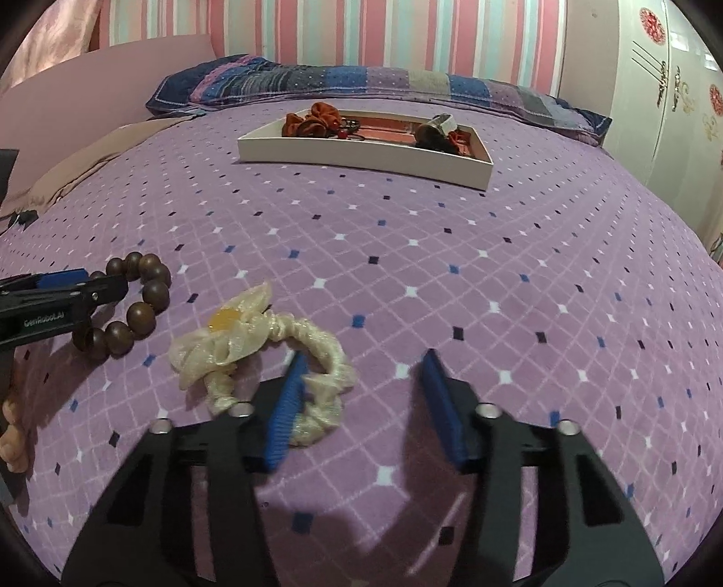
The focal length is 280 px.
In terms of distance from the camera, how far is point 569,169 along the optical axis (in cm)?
42.4

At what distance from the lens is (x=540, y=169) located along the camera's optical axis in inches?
15.17

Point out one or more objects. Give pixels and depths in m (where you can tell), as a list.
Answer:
- long white tray (362, 156): 0.299 m
- bracelet (148, 294)
- orange scrunchie (312, 122): 0.383 m
- fabric flower (235, 340): 0.105 m

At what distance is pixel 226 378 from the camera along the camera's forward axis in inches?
4.29

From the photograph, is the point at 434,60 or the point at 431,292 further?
the point at 434,60

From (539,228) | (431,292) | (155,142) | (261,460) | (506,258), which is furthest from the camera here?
(155,142)

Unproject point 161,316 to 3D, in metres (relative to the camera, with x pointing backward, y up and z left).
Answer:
(-0.142, -0.015, 0.123)

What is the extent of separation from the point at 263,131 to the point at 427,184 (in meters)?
0.27

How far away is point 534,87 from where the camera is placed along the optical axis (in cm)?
113.0

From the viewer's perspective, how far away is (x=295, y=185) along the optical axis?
10.74 inches

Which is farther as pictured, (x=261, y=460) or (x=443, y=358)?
(x=443, y=358)

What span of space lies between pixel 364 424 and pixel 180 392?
0.09 m

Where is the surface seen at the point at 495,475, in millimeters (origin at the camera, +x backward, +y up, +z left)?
(-49, -42, -30)

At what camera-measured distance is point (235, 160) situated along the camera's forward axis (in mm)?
350

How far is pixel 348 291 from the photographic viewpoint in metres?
0.16

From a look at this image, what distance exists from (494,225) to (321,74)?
1.08 m

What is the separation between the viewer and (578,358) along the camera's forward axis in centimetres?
12.5

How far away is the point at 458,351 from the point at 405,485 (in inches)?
2.76
